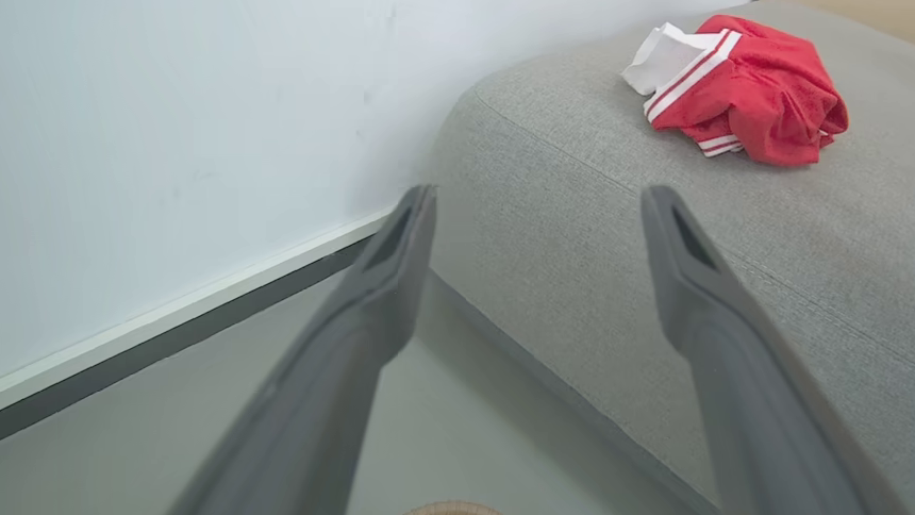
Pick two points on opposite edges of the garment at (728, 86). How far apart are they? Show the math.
Real size ≈ 19.2 cm
Opposite edges: (624, 73), (843, 102)
Size in pixels = √((843 - 624)² + (102 - 73)²) = 221 px
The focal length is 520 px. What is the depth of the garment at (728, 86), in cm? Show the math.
Depth = focal length × real size / size in pixels = 520 × 19.2 / 221 = 45.2 cm
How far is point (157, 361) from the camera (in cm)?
53.0
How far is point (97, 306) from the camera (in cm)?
46.2
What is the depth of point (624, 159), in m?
0.45
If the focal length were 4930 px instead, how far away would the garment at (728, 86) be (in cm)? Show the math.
Depth = focal length × real size / size in pixels = 4930 × 19.2 / 221 = 428.3 cm
